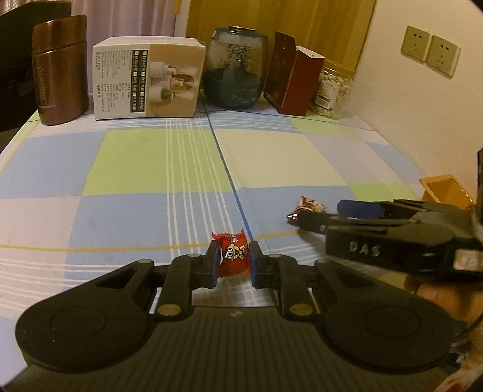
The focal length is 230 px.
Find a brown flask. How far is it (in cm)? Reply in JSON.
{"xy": [59, 70], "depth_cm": 24.6}
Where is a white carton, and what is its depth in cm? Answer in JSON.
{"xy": [148, 78], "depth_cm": 30.5}
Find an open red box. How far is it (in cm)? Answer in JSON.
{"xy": [294, 78], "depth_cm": 39.8}
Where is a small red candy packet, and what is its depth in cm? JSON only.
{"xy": [234, 256], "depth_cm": 14.4}
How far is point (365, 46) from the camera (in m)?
0.49
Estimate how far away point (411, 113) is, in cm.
40.6
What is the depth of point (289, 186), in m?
0.28
